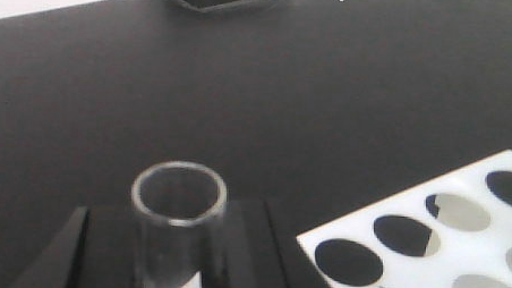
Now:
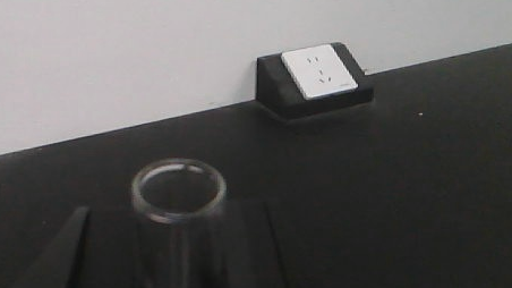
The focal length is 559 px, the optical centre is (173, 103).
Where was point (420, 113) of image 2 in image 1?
out of view
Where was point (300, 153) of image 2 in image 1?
[215, 38]
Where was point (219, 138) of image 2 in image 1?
[121, 26]
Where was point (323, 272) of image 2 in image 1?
[246, 154]
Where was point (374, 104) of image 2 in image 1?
out of view
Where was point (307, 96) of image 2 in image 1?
out of view
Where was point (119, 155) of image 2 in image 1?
out of view
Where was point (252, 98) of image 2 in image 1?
out of view
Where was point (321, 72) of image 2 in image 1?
out of view
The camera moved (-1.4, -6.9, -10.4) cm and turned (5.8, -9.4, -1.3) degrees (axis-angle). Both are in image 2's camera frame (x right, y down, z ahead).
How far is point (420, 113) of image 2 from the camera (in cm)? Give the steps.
In image 1: out of view, so can't triangulate
Estimated depth: about 77.4 cm
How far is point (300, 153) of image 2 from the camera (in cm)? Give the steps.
In image 1: (215, 38)
Lens distortion: small
Corrected for the turn = (215, 38) rotated by (-5.8, 9.4, 1.3) degrees = (310, 96)
Parallax in y = 96 - 153 = -57 px
Pixels from centre = 96 - 103 = -7 px
Depth = (focal length * move down - pixels from centre * move ahead) / parallax = (559 * (-6.9) - (-7) * (-10.4)) / (-57) = (-3857.1 - 72.8) / (-57) = -3929.9 / (-57) = 68.9 cm
